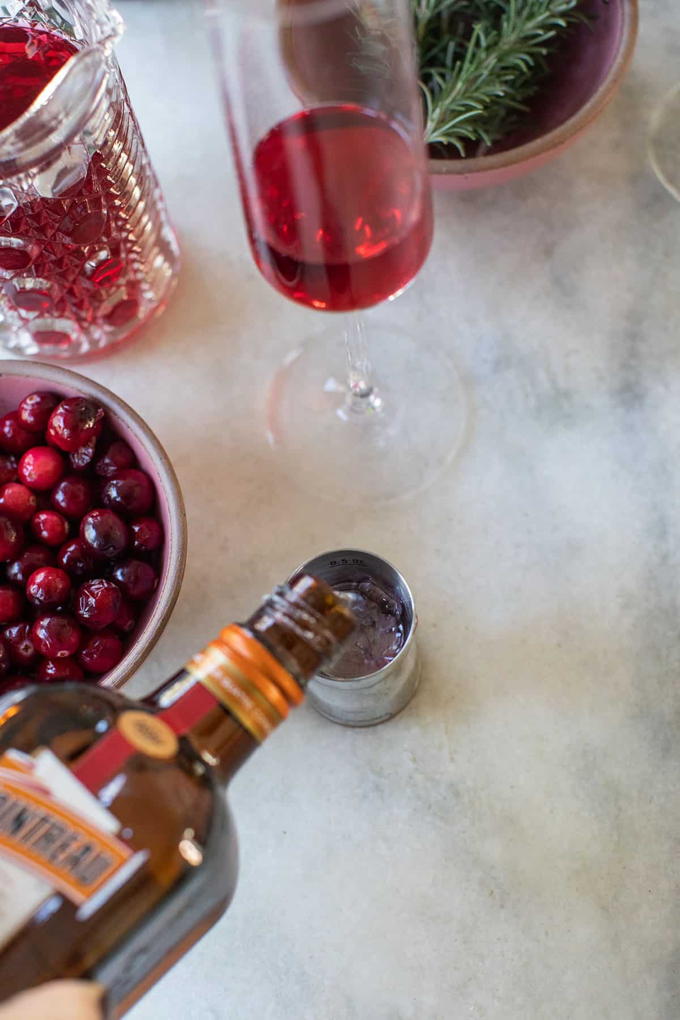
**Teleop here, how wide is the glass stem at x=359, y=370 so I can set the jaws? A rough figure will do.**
1 centimeter.

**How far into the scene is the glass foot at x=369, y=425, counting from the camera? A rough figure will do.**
58 centimeters.

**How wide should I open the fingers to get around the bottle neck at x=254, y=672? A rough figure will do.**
3 centimeters.

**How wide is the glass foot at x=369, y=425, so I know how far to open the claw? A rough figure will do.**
7 centimeters.

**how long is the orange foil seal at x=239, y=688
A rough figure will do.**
3 centimeters.

